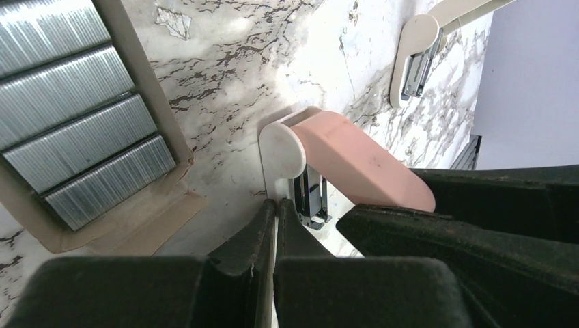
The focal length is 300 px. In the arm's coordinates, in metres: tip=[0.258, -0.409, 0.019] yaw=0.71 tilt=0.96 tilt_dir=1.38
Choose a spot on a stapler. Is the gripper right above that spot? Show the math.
Stapler: at (427, 29)
Where the gripper would land: (277, 204)
Offset right in the picture ≈ 0.136 m
Offset up in the picture ≈ 0.090 m
Picture right, in the arm's axes = (cos(yaw), sin(yaw)) = (cos(0.71), sin(0.71)) = (0.758, 0.652)
Picture up, in the arm's axes = (-sin(yaw), cos(yaw)) = (-0.652, 0.758)
Move = offset right * picture right + offset up * picture up = 0.136 * (0.758, 0.652) + 0.090 * (-0.652, 0.758) = (0.044, 0.157) m
Target = tip + move = (0.258, -0.409) + (0.044, 0.157) = (0.302, -0.252) m
Distance to move = sqrt(0.044^2 + 0.157^2) = 0.163 m
Lined up (within 0.02 m)? 0.163 >= 0.02, so no
